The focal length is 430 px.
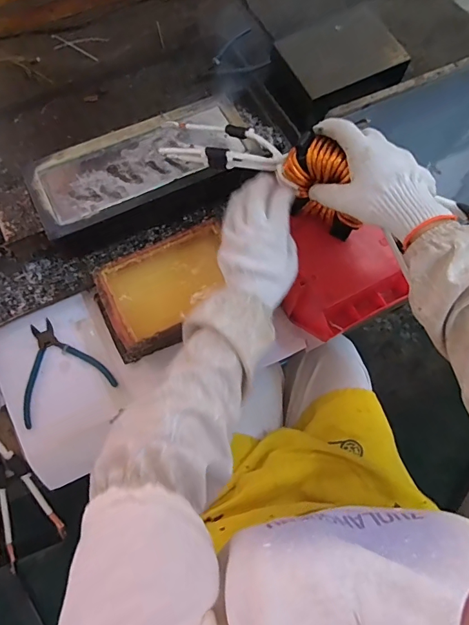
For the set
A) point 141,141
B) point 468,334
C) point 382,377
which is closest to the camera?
point 468,334

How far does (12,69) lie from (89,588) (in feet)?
2.994

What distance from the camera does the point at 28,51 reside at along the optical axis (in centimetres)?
82.0

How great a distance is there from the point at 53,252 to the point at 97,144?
0.181m

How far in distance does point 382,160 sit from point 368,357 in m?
1.098

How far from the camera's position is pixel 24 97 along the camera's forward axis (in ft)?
2.553

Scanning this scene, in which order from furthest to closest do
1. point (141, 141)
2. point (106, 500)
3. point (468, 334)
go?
point (141, 141)
point (468, 334)
point (106, 500)

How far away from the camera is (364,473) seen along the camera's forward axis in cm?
57.0

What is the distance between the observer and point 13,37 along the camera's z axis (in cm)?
82.1

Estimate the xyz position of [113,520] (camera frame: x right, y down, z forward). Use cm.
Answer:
(-8.3, 14.2, 29.9)

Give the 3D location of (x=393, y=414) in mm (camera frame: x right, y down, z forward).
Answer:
(510, 327, 1411)

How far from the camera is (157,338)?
56.1cm

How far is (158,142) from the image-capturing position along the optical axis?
2.109 ft

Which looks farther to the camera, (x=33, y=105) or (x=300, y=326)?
(x=33, y=105)

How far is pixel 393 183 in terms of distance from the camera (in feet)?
1.358

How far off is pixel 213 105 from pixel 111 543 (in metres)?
0.626

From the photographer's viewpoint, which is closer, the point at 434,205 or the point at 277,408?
the point at 434,205

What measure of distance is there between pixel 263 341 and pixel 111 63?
0.694 metres

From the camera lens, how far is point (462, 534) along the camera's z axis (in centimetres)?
28.9

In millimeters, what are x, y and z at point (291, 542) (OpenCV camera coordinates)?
(34, 140, 270)

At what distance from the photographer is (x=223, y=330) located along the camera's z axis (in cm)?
41.7

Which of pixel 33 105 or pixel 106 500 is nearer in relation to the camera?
pixel 106 500

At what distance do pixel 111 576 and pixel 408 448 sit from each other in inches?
51.95
